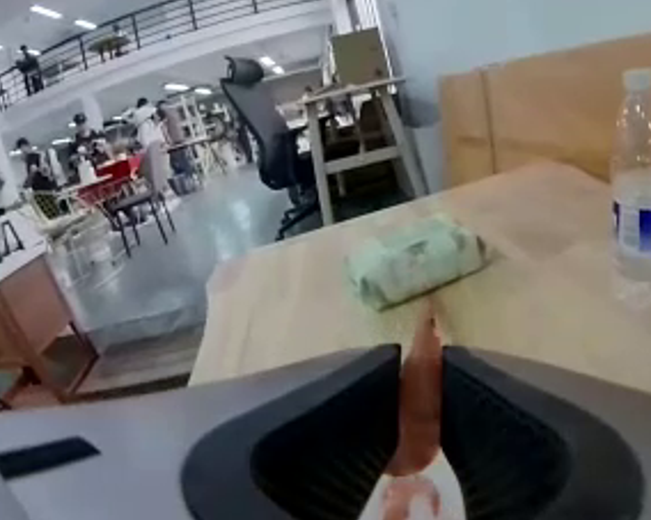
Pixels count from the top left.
[INFO] Euclidean the spot at (143, 246)–the spot at (493, 273) (cm): 344.0
[INFO] Euclidean the spot at (583, 209)–the spot at (310, 35) (cm): 694.4
[INFO] Euclidean the spot at (399, 14)–the spot at (361, 248) (cm): 190.2
[INFO] the spot at (361, 248) distance to camera (cm): 46.8
[INFO] closer to viewer the spot at (399, 14) vs the spot at (493, 273): spot at (493, 273)
[INFO] the spot at (310, 35) vs the spot at (143, 246) farther: spot at (310, 35)
